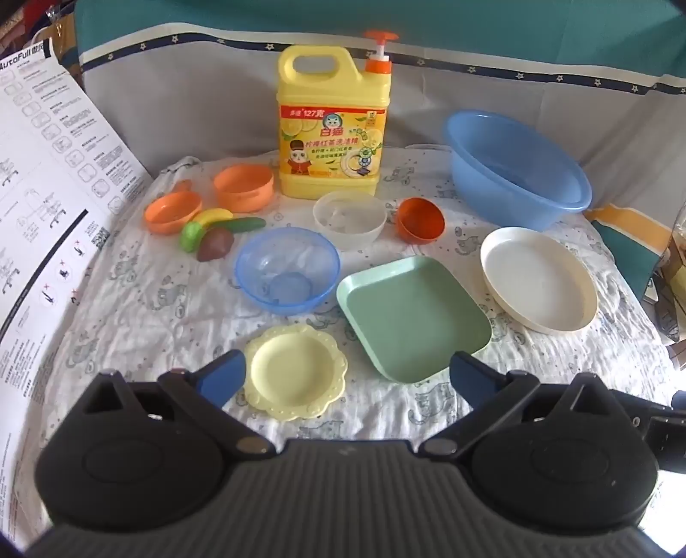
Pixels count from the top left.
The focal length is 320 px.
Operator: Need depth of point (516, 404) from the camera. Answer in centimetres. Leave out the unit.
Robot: 7.3
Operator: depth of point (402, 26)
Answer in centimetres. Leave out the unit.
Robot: 39.6
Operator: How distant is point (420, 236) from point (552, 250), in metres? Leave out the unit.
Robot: 0.215
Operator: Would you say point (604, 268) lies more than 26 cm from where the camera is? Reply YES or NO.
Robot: YES
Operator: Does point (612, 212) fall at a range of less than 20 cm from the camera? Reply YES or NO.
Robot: NO
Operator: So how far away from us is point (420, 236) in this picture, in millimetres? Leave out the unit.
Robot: 408
